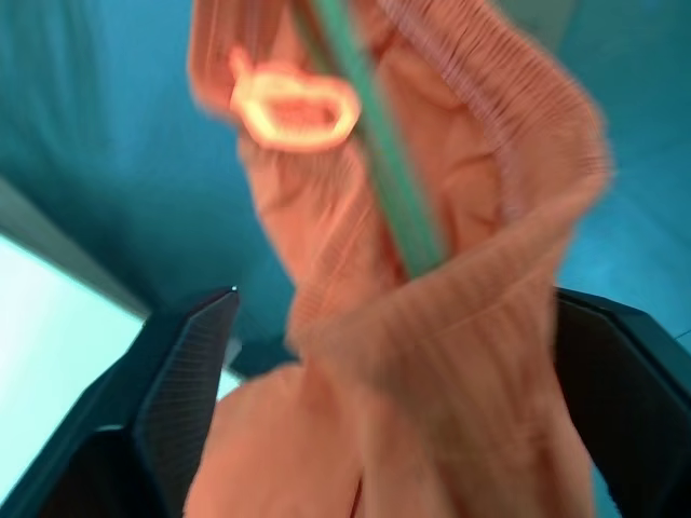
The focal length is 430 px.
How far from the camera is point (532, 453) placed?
0.079 m

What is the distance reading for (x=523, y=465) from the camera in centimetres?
7.9

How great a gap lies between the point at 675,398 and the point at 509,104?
0.071 metres

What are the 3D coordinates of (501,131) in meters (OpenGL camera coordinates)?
(0.041, 0.032, -0.104)

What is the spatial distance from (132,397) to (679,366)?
0.275ft

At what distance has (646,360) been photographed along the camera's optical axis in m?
0.067

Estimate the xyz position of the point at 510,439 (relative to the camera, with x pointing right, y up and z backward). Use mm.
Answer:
(33, -35, -79)

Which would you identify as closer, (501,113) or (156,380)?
(156,380)

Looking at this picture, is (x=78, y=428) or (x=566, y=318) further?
(x=566, y=318)

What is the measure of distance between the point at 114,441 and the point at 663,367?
0.083 meters

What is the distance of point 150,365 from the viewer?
66mm

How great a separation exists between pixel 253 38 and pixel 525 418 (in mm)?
132

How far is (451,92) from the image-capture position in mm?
111

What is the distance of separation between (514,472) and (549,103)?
8.0 cm

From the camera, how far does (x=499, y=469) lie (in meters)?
0.080

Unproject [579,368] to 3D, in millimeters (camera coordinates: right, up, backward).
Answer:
(48, -22, -83)

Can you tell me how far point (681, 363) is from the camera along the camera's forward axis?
0.065 metres

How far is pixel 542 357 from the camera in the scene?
78mm

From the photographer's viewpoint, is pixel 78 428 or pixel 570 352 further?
pixel 570 352

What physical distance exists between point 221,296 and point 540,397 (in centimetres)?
6.8

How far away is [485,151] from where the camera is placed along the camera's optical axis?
0.108 m
